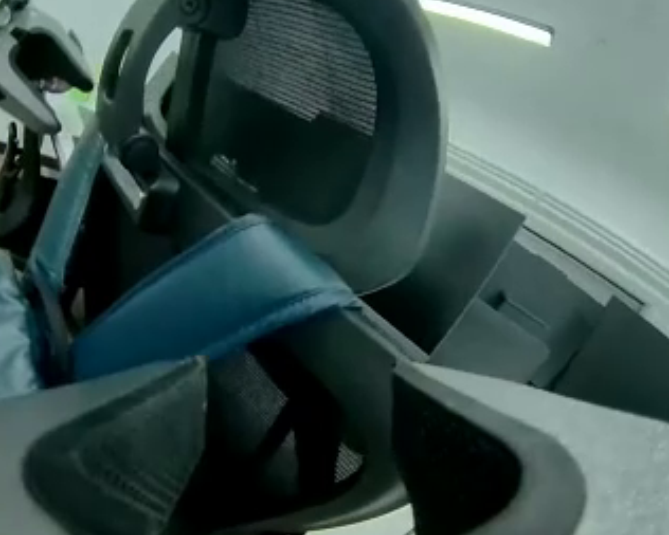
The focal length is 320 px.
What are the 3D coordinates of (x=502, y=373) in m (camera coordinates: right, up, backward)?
(0.389, -0.252, -0.712)

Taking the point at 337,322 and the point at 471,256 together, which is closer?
the point at 337,322

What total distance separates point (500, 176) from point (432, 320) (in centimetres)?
310.6

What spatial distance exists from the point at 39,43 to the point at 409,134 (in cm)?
37.9

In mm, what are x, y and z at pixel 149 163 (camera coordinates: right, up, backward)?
(-114, 61, -169)

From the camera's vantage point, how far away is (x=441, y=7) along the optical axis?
2.037m

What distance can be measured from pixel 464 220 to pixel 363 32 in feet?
1.596

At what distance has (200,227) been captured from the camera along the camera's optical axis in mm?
178

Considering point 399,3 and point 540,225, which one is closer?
point 399,3

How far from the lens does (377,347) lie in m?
0.140

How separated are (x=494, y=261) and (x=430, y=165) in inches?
17.08

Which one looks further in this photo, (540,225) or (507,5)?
(540,225)

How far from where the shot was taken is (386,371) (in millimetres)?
139

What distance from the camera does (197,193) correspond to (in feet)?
0.579

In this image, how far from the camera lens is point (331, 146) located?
0.560 ft

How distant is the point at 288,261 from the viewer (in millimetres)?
151

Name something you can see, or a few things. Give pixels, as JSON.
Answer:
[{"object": "chair", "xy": [295, 81]}]

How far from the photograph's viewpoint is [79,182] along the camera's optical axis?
0.224 m
